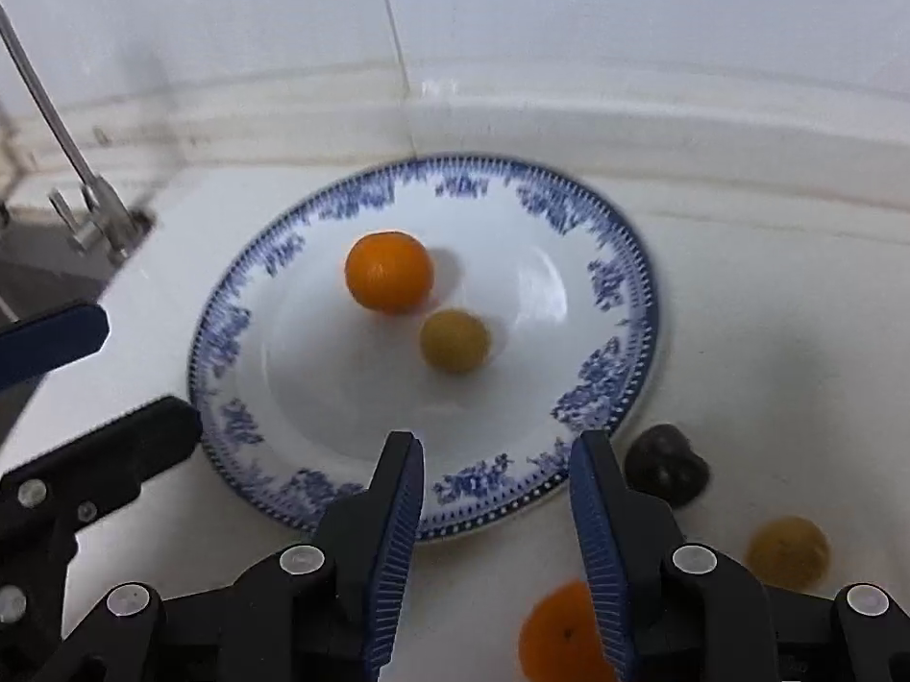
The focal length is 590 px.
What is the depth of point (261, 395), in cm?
24.9
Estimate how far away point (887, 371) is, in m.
0.217
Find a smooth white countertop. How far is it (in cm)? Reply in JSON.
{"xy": [872, 321], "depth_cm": 23.6}
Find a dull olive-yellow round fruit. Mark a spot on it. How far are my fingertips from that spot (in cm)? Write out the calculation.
Where the fingertips would meet: pixel (501, 450), depth ~ 12.9 cm
Dull olive-yellow round fruit: pixel (453, 341), depth ~ 24.0 cm
Forward = object depth - fingertip depth = 24.0 - 12.9 = 11.1 cm
Right of the fingertips ~ -1.9 cm
Down from the fingertips ~ -1.4 cm
Distance = sqrt(forward**2 + right**2 + down**2) = sqrt(11.1**2 + (-1.9)**2 + (-1.4)**2) = 11.3 cm
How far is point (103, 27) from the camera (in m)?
0.351
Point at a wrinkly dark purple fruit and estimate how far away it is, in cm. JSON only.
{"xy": [667, 462], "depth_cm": 18.6}
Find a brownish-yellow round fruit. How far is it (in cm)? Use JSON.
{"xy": [787, 551], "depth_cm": 15.7}
